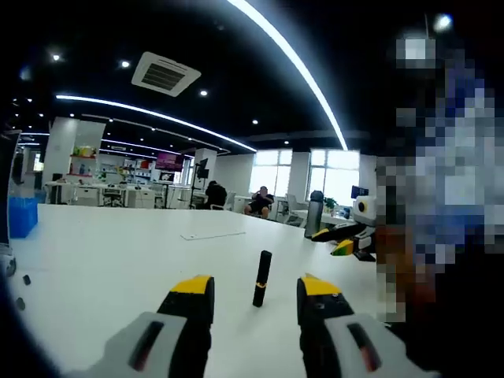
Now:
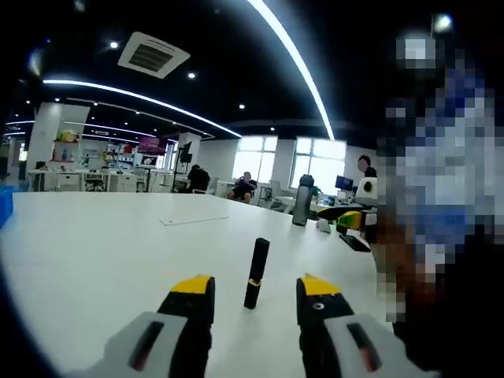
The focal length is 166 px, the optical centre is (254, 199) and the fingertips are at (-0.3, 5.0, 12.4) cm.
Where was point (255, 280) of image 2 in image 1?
[261, 283]
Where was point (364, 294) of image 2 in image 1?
[372, 300]
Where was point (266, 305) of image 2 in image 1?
[272, 306]
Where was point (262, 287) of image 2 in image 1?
[267, 290]
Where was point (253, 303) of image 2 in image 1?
[259, 303]
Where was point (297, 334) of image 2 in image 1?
[297, 334]
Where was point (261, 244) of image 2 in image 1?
[265, 256]
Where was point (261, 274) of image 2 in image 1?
[265, 278]
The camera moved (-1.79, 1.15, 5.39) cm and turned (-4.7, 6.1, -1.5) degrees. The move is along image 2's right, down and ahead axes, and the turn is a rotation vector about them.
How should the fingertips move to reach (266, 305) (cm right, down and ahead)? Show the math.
Match in image 1: (272, 306)
Lens distortion: too large to triangulate
Depth ≈ 20.1 cm
Right of the camera ≈ 1.7 cm
Down from the camera ≈ 15.2 cm
From the fingertips = (right, down, depth) - fingertips = (1.7, 15.2, 20.1) - (-0.3, 5.0, 12.4) = (2.0, 10.2, 7.7) cm
Between the fingers? no
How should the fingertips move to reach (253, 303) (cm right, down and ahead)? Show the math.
Match in image 1: (259, 303)
Lens distortion: too large to triangulate
Depth ≈ 19.0 cm
Right of the camera ≈ -0.2 cm
Down from the camera ≈ 13.9 cm
From the fingertips = (right, down, depth) - fingertips = (-0.2, 13.9, 19.0) - (-0.3, 5.0, 12.4) = (0.1, 8.9, 6.6) cm
Between the fingers? no
